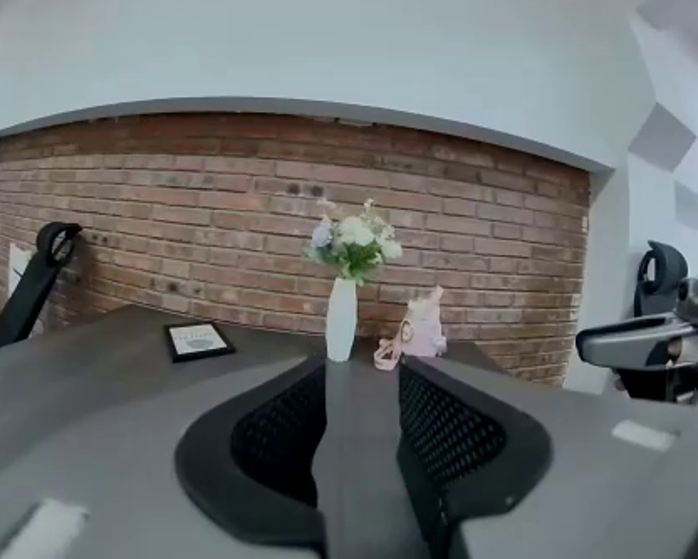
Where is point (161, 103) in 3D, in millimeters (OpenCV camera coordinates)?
(-582, -506, 557)

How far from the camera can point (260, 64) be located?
0.525m

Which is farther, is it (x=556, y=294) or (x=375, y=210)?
(x=556, y=294)

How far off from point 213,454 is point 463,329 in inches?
34.08

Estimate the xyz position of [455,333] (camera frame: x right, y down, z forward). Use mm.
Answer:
(350, 186, 803)

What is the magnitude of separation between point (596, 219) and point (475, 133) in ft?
2.100

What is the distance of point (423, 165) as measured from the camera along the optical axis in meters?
0.711

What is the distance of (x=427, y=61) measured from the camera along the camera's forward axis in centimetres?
52.5

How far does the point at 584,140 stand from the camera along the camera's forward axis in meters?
0.567

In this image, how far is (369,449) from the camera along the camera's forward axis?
0.363 metres

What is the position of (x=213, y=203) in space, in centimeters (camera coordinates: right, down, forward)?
(-42.6, -22.5, 71.9)

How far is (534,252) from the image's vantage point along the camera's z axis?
2.516 feet

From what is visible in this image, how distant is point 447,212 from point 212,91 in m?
0.786

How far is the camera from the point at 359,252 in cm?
54.5

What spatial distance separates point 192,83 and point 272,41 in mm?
262

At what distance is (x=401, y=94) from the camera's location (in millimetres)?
547

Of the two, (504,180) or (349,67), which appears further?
(504,180)

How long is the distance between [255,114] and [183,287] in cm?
60.4

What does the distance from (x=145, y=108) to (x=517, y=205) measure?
1.298 meters

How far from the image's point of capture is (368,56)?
0.523m
